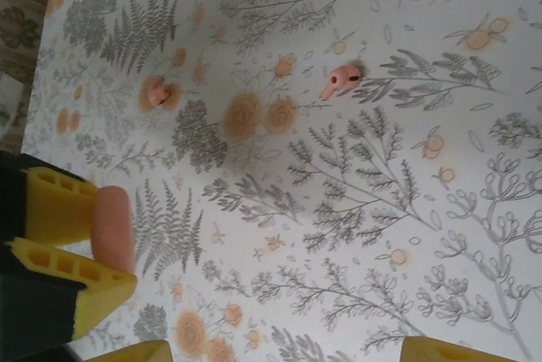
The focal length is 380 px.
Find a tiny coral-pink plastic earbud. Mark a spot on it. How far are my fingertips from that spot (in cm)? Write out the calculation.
Where the fingertips would meet: pixel (286, 355), depth ≈ 9.3 cm
Tiny coral-pink plastic earbud: pixel (344, 78), depth ≈ 24.2 cm
Ahead = object depth - fingertip depth = 24.2 - 9.3 = 14.9 cm
Right of the fingertips ≈ 3.9 cm
Down from the fingertips ≈ -12.1 cm
Straight-line distance = √(ahead² + right² + down²) = √(14.9² + 3.9² + (-12.1)²) = 19.6 cm
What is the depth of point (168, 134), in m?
0.377
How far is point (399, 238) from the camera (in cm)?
22.7
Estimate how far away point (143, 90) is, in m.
0.411
